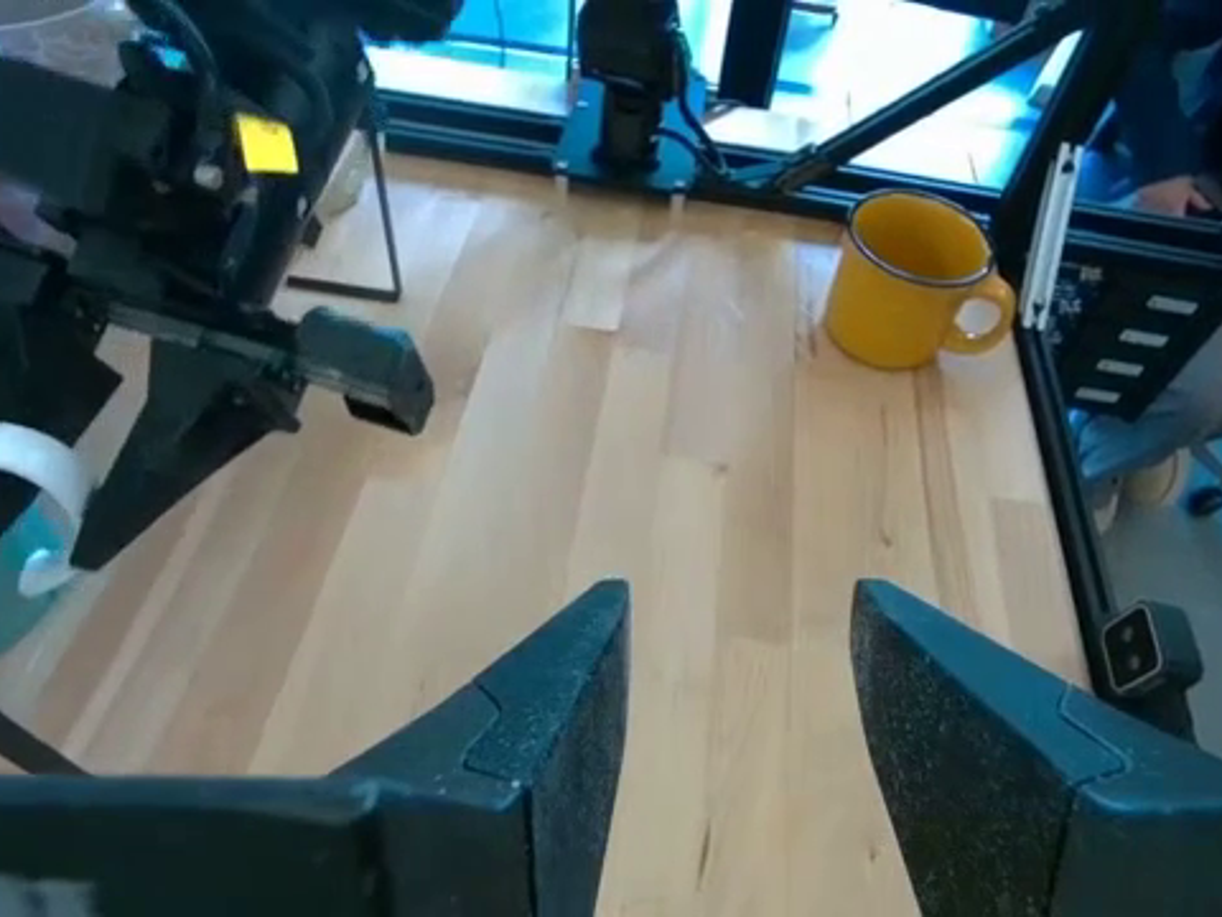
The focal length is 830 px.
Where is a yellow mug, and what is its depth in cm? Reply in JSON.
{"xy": [917, 253], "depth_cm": 66.0}
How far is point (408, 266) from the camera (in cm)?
67.3
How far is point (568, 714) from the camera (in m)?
0.069
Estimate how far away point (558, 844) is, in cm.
6.7
